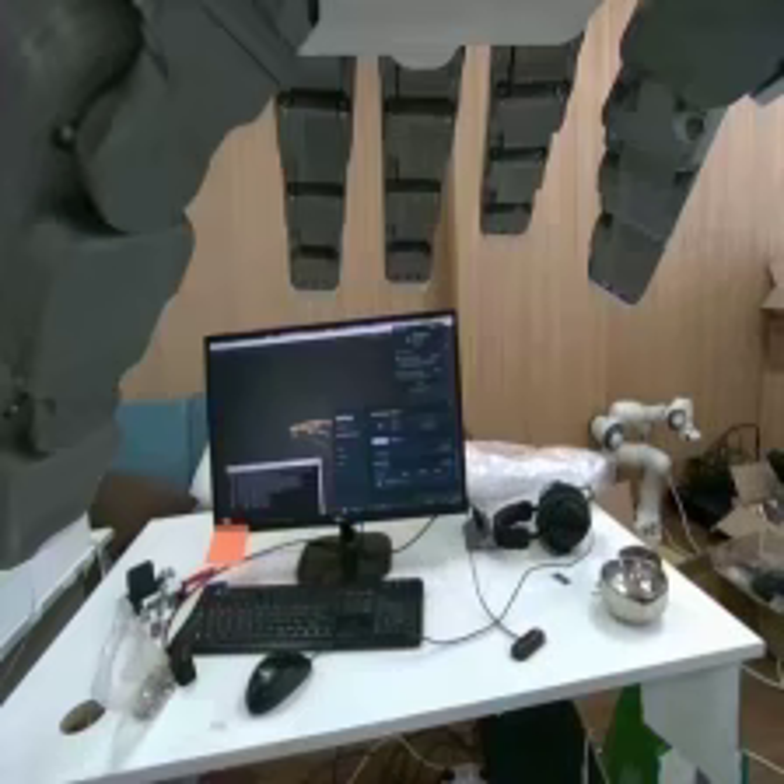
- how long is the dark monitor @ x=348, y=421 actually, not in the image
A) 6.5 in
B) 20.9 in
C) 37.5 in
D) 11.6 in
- B
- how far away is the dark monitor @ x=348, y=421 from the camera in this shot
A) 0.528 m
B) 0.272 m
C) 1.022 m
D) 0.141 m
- C
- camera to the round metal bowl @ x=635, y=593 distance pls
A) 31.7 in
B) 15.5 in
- A
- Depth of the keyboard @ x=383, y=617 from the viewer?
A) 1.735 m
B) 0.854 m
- B
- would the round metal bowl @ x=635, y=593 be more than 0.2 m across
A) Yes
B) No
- B
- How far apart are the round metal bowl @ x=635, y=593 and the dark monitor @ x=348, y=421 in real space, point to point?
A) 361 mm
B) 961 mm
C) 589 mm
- C
